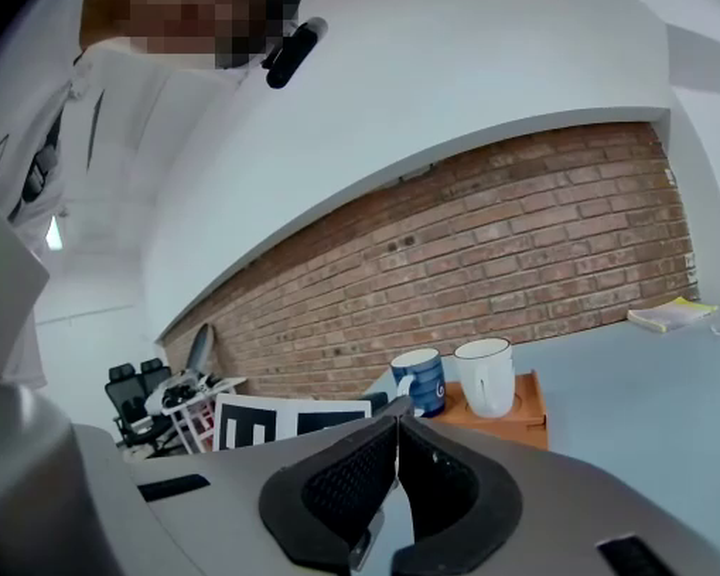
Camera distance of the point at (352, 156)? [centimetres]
69.9 cm
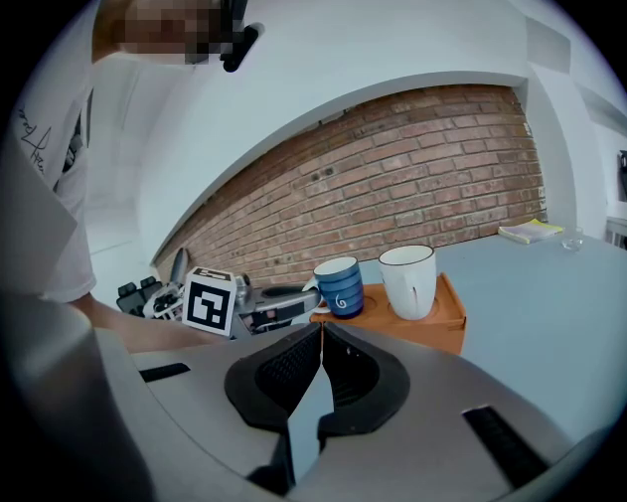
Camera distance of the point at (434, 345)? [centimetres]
15.6 cm
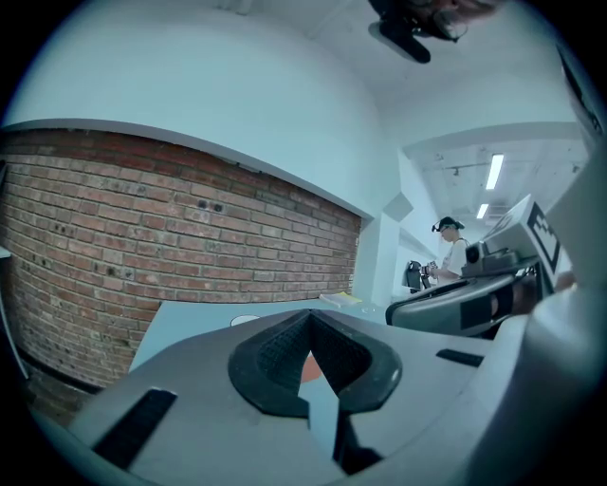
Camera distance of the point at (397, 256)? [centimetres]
177.0 cm
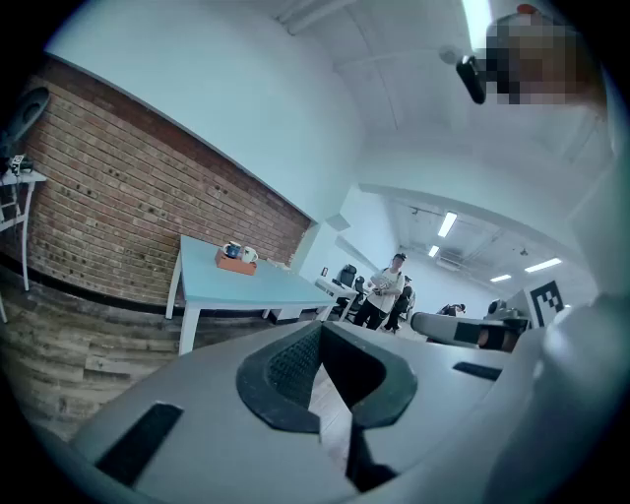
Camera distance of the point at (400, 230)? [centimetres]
454.8 cm
